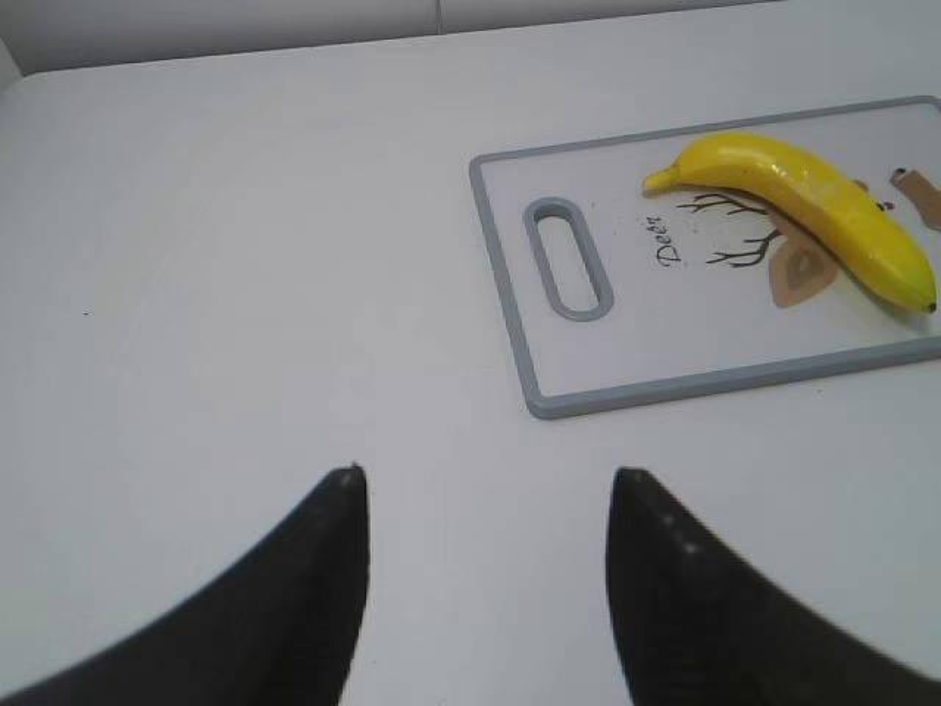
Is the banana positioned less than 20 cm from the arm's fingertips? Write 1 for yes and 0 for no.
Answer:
0
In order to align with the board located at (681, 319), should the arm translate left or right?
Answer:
For the board, it's right.
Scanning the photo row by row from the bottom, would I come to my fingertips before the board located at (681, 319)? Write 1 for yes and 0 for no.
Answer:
1.
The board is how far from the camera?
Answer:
43.0 cm from the camera.
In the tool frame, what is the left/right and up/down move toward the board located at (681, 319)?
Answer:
It's 11.9 cm right and 7.1 cm down in the gripper's frame.
